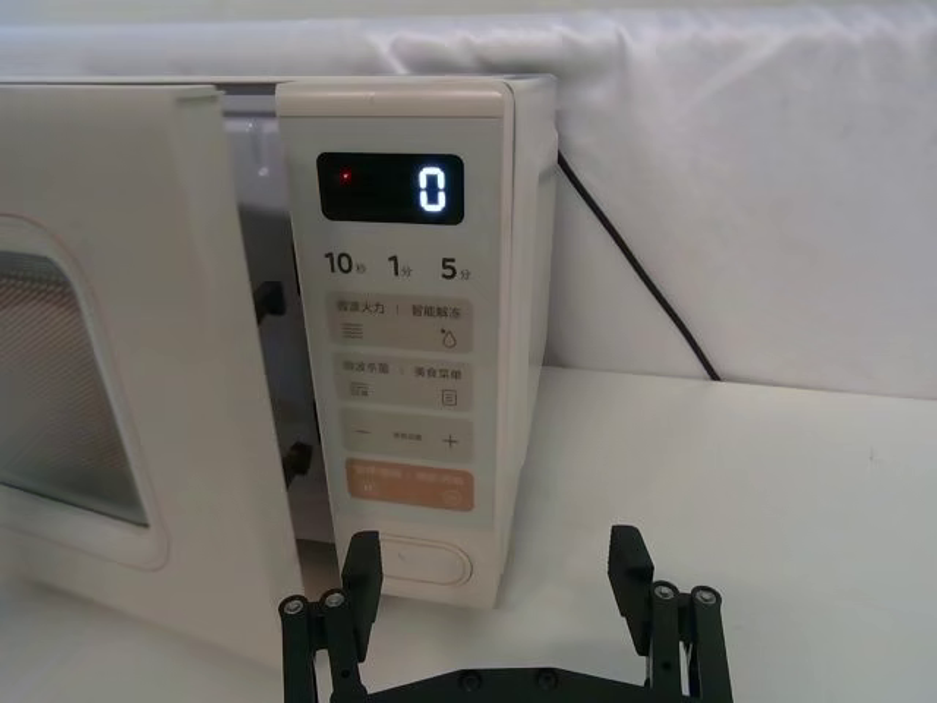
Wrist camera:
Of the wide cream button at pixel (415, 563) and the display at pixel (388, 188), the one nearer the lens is the display.
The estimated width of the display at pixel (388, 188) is 2 centimetres.
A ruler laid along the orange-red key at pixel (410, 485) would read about 6 centimetres.
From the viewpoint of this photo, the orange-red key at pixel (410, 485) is 26 centimetres away.
